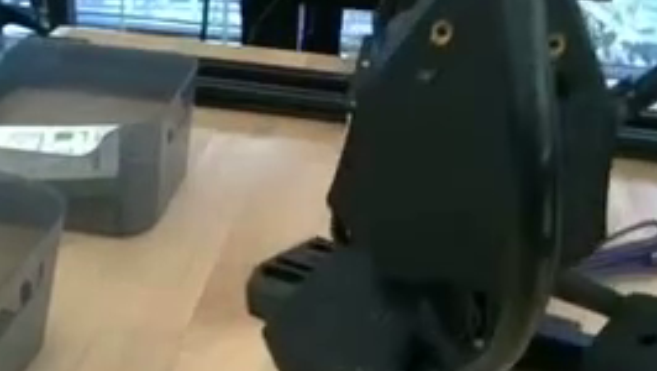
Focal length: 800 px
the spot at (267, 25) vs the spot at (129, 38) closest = spot at (129, 38)
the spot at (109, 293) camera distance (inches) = 17.7
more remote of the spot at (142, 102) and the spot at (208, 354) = spot at (142, 102)
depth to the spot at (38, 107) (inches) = 25.1
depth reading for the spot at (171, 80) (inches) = 23.6
